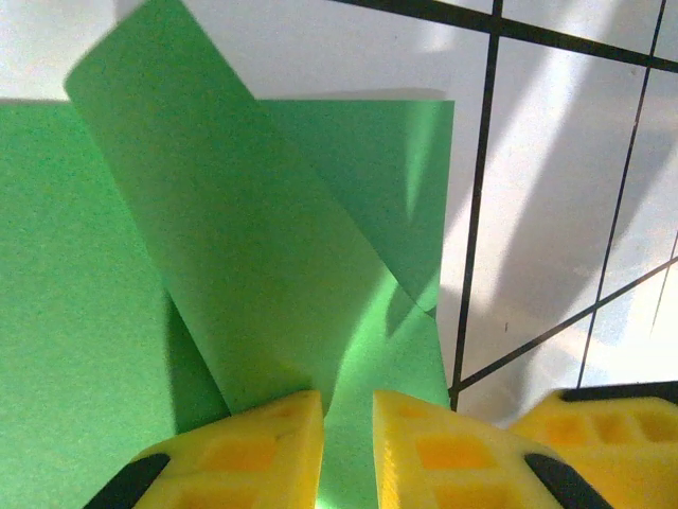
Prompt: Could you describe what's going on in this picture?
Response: Yellow gripper fingers reach in from the bottom edge over green, paper-like material that is partly folded over itself. It lies on a pale surface marked with dark crossing lines, with light and shadow falling across it.

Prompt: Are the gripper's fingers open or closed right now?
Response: The gripper is slightly open, with a narrow gap between its two fingertips.

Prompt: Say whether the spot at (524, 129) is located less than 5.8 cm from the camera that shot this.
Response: no

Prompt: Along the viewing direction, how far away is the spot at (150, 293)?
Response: about 6.4 cm

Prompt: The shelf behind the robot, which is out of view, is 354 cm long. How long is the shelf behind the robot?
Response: The shelf behind the robot is 354 cm long.

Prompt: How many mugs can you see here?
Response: There are zero mugs in view.

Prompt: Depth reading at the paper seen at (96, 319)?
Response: about 6.1 cm

